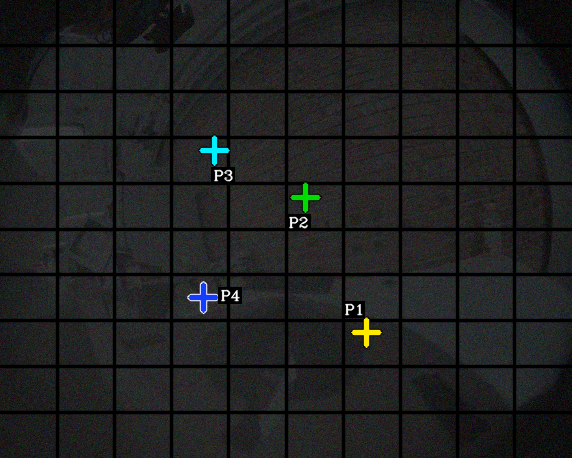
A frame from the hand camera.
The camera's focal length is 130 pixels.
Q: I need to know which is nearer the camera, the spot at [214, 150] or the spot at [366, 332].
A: the spot at [366, 332]
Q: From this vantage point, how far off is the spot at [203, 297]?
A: about 17.9 centimeters
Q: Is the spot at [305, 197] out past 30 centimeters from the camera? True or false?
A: true
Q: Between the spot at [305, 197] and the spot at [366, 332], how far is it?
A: about 53.9 centimeters
